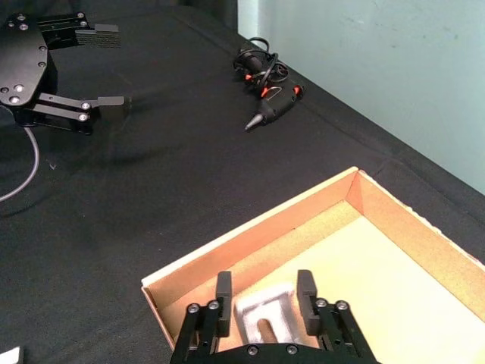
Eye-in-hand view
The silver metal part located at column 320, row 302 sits 5 in from the camera.
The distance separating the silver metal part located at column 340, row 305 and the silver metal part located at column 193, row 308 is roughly 2 in.
